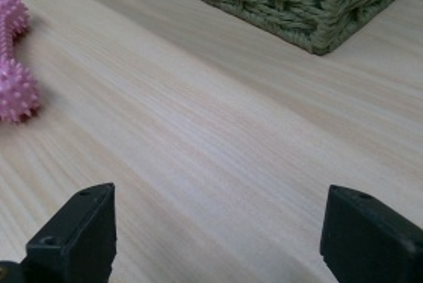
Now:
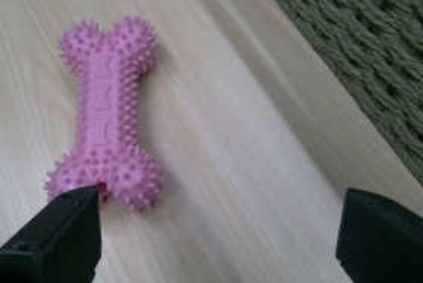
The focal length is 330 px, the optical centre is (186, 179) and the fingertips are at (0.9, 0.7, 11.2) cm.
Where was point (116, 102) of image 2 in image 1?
out of view
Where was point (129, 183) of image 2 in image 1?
[1, 87]
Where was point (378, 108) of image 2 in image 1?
out of view
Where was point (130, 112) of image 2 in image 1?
out of view
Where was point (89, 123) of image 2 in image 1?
out of view
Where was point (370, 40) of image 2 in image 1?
out of view
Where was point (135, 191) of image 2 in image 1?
[10, 93]
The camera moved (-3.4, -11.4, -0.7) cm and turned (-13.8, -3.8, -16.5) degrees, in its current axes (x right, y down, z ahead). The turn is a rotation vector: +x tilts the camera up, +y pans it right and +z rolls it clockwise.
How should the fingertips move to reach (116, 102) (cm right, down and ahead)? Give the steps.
In image 1: out of view, so can't triangulate
Estimated depth: about 17.2 cm
Right of the camera = (x - centre x) * depth / focal length = (116 - 186) * 17.2 / 330 = -3.6 cm
Down from the camera = (y - centre y) * depth / focal length = (102 - 179) * 17.2 / 330 = -4.0 cm
From the fingertips = (right, down, depth) - fingertips = (-3.6, -4.0, 17.2) - (0.9, 0.7, 11.2) = (-4.5, -4.7, 6.0) cm
If I closed now, would that point be between the fingertips? no
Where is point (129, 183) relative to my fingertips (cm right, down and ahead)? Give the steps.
In image 1: (1, 87)
Lens distortion: small
With the camera's turn undone = (1, 87) rotated by (13.8, 3.8, 16.5) degrees = (56, -54)
Shift in y = -54 - 183 = -237 px
Pixels from centre = -54 - 179 = -233 px
Depth = (focal length * move down - pixels from centre * move ahead) / shift = (330 * (-11.4) - (-233) * (-0.7)) / (-237) = (-3762 - 163.1) / (-237) = -3925.1 / (-237) = 16.6 cm
Right of the camera = (x - centre x) * depth / focal length = (129 - 186) * 16.6 / 330 = -2.9 cm
Down from the camera = (y - centre y) * depth / focal length = (183 - 179) * 16.6 / 330 = 0.2 cm
From the fingertips = (right, down, depth) - fingertips = (-2.9, 0.2, 16.6) - (0.9, 0.7, 11.2) = (-3.8, -0.5, 5.4) cm
If I closed now, would that point be between the fingertips? no
